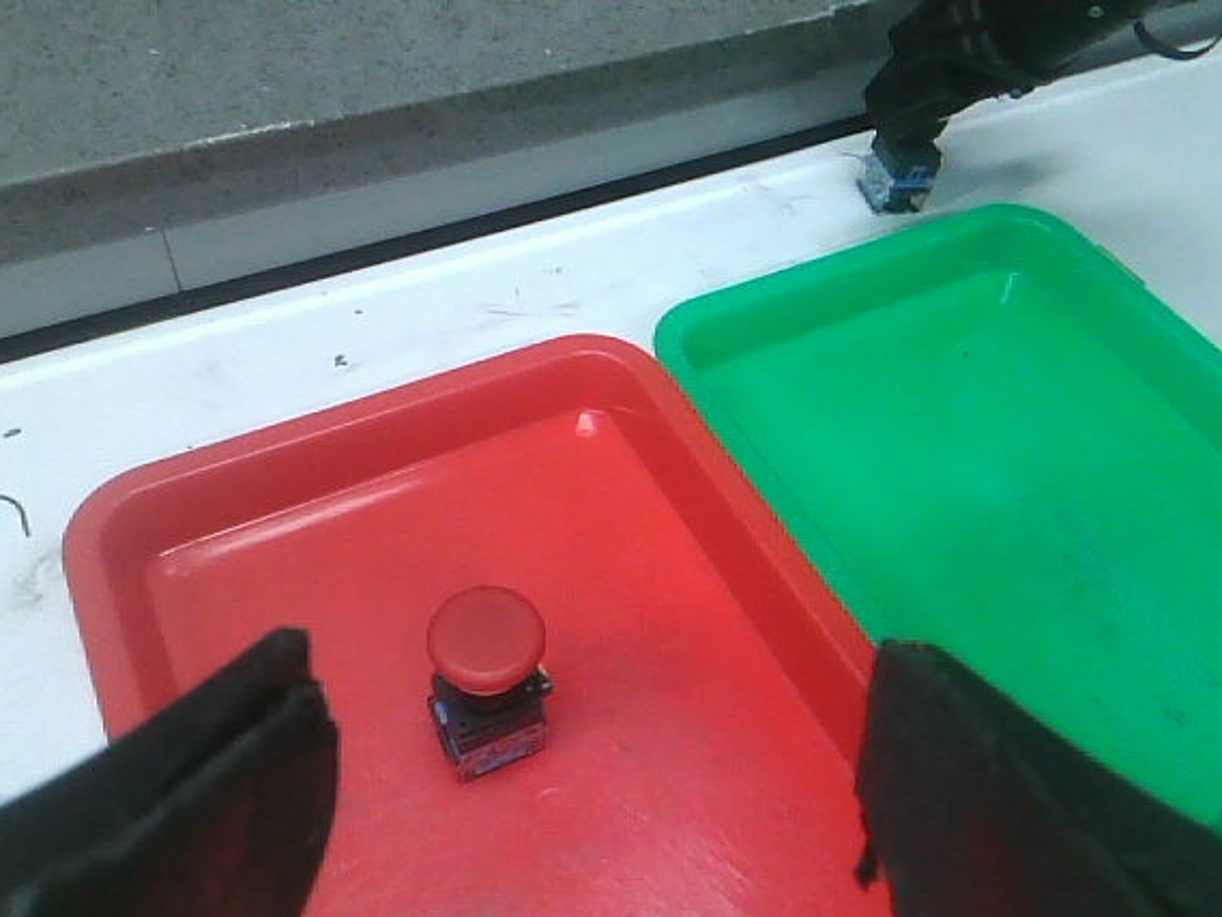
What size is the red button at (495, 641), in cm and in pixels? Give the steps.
Real span ≈ 3.7 cm
Endpoints: (428, 641), (544, 641)
Span in pixels = 544 - 428 = 116 px
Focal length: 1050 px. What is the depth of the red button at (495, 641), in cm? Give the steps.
Distance = focal length × real span / span in pixels = 1050 × 3.7 / 116 = 33.5 cm
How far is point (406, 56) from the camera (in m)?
0.523
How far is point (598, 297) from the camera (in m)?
0.563
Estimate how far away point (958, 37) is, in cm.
51.4
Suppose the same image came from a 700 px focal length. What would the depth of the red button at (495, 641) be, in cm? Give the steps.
Distance = focal length × real span / span in pixels = 700 × 3.7 / 116 = 22.3 cm
